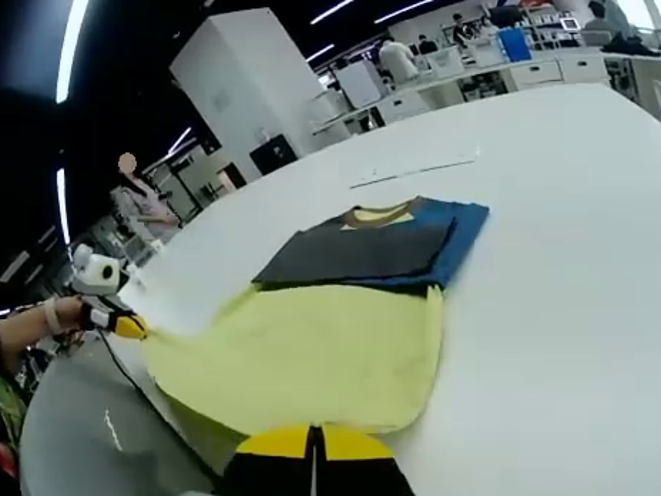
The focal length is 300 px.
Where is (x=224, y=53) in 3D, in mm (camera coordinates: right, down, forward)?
(-1006, -1999, 2422)

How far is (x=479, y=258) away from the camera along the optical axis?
0.279m

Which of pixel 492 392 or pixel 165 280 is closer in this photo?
pixel 492 392

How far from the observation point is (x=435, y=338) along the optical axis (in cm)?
22.1

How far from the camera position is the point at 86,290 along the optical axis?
0.343 m

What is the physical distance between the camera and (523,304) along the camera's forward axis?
0.207 meters

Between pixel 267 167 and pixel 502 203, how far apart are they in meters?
2.811

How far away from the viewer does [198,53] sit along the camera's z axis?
2.508 meters

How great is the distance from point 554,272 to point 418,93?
231.3 centimetres

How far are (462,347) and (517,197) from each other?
9.21 inches

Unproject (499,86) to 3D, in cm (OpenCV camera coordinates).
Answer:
(248.2, -244.6, 344.5)

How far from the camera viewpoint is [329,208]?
0.614 m

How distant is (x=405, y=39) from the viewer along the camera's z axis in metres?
4.898

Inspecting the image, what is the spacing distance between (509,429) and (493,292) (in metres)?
0.126

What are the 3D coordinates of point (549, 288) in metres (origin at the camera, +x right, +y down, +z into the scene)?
(0.185, 0.027, 0.203)

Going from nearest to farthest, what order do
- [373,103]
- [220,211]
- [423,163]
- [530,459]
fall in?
[530,459] → [423,163] → [220,211] → [373,103]

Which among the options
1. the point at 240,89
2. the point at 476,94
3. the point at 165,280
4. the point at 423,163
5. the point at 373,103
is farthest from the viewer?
the point at 476,94

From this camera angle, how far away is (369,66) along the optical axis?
2.218m

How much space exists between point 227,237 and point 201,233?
0.399 meters

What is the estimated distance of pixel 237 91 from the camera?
2674 millimetres

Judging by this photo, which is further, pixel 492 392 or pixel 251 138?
pixel 251 138

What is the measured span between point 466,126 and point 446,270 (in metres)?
0.575
